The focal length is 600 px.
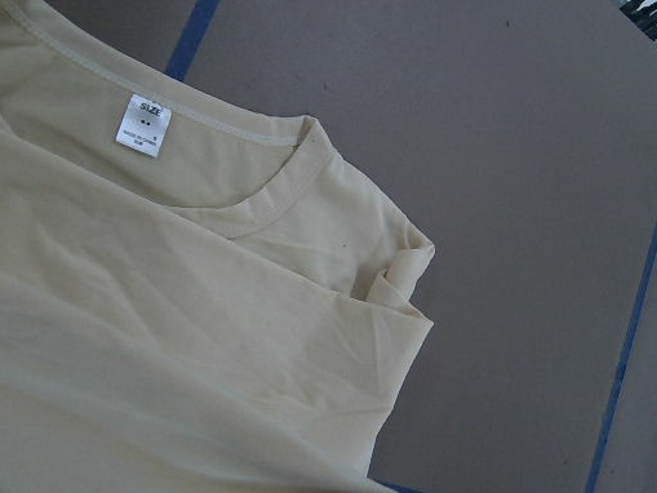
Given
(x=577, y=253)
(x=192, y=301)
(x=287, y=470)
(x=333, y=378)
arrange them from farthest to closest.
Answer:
(x=577, y=253)
(x=333, y=378)
(x=192, y=301)
(x=287, y=470)

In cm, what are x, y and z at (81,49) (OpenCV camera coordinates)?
(-11.7, -9.3, 29.2)

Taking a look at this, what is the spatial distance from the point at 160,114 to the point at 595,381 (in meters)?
0.375

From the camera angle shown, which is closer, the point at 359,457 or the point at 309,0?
the point at 359,457

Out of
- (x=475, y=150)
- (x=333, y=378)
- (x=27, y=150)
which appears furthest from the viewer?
(x=475, y=150)

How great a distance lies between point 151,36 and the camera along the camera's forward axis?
30.8 centimetres

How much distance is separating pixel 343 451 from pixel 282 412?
1.58 inches

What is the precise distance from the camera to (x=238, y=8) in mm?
330

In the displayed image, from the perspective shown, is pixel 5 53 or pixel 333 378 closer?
pixel 5 53

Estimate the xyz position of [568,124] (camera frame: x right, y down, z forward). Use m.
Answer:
(0.183, -0.093, 0.450)

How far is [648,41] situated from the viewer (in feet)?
1.631

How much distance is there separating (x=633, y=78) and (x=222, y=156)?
362 mm

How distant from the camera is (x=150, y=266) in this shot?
11.90 inches

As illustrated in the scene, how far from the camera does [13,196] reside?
0.275 metres

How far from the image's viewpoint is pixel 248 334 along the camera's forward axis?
325 mm

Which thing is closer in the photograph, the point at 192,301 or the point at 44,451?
the point at 44,451

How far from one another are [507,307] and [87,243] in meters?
0.277

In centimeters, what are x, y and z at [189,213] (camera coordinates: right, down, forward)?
(-7.2, -1.7, 31.4)

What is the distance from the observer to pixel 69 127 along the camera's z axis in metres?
0.289

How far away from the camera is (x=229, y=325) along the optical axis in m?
0.320

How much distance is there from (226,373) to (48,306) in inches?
4.89

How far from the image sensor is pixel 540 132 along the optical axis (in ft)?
1.432

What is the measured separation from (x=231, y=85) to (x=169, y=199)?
71 mm
